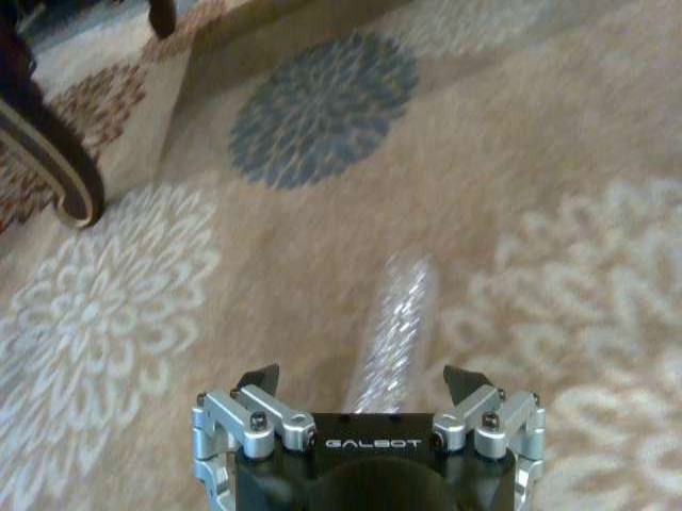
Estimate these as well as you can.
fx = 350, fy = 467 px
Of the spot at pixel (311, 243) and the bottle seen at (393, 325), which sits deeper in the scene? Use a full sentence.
Of the spot at pixel (311, 243) and the bottle seen at (393, 325), the one farther from the camera is the spot at pixel (311, 243).
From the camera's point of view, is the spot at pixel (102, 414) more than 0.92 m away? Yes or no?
No.
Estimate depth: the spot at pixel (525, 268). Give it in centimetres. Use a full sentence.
The distance between the lens and the spot at pixel (525, 268) is 36.3 cm.
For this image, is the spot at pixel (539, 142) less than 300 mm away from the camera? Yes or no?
No.
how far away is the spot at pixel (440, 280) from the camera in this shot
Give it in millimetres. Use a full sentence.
The estimated depth of the spot at pixel (440, 280) from the camera is 388 mm.
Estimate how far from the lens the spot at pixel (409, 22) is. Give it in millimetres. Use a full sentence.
From where the picture was taken, the spot at pixel (409, 22) is about 684 mm away.
